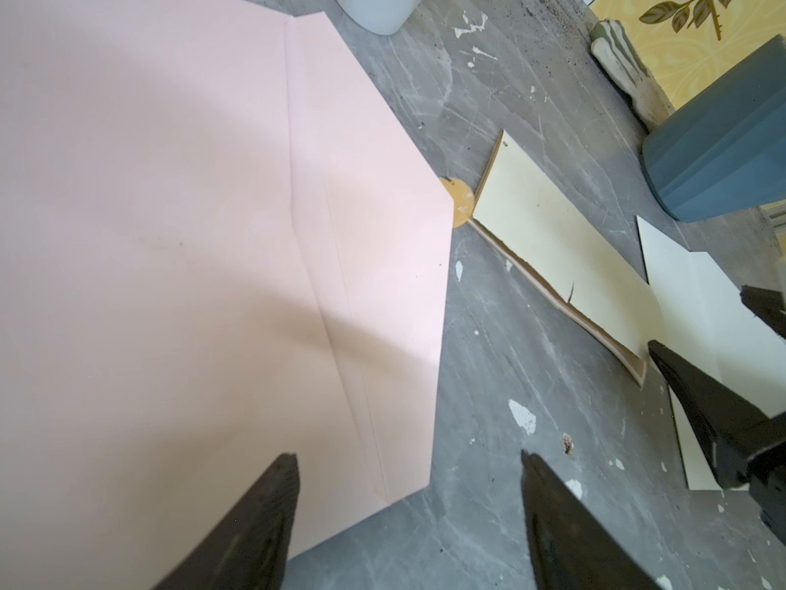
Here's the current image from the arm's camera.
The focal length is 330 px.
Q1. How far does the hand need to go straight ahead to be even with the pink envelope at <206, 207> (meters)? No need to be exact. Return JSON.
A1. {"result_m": 0.06}

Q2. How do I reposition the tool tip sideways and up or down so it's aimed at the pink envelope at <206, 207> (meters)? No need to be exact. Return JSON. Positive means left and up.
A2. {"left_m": 0.07, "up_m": 0.06}

